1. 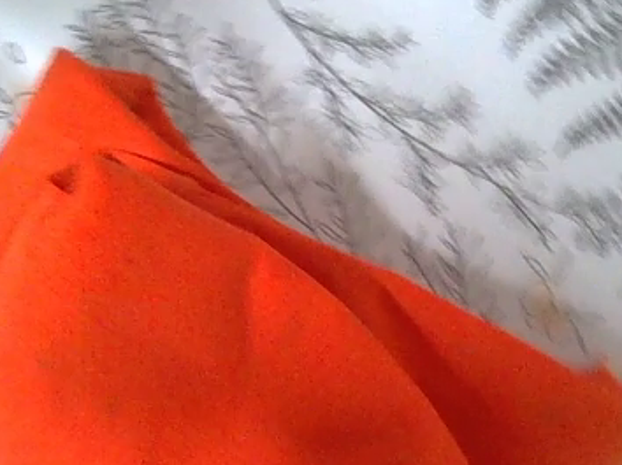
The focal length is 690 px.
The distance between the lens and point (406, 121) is 188 mm.
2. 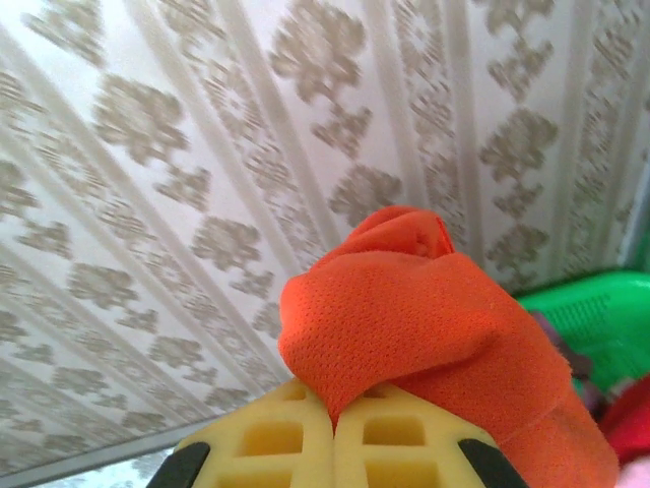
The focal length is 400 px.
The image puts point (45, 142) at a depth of 294 mm.
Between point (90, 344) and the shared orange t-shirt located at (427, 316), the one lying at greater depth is point (90, 344).
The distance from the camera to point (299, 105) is 299 mm.
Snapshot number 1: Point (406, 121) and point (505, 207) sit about 35 mm from each other.
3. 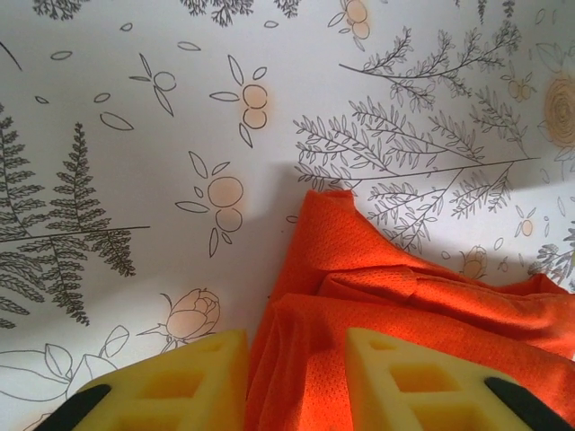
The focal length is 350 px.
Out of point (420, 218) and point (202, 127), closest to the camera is point (202, 127).
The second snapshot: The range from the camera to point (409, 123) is 319 mm.
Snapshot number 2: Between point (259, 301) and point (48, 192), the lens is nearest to point (48, 192).
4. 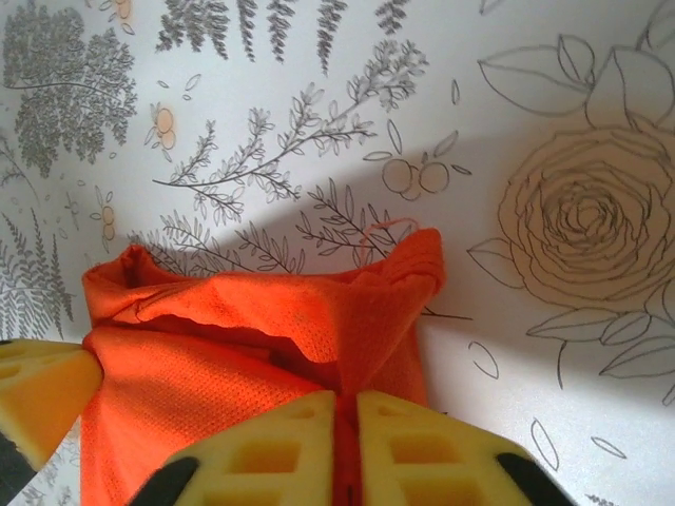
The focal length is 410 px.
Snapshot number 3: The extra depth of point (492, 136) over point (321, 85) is 43 mm.
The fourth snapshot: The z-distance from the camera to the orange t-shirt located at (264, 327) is 123 mm.
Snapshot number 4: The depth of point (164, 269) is 177 mm.
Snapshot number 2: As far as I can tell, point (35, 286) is 389 mm from the camera.
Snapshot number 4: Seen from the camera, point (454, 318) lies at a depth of 111 mm.
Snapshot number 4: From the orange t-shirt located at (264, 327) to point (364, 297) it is 40 mm.
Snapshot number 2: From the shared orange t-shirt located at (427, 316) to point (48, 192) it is 350 mm.
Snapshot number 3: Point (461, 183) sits 173 mm from the camera.
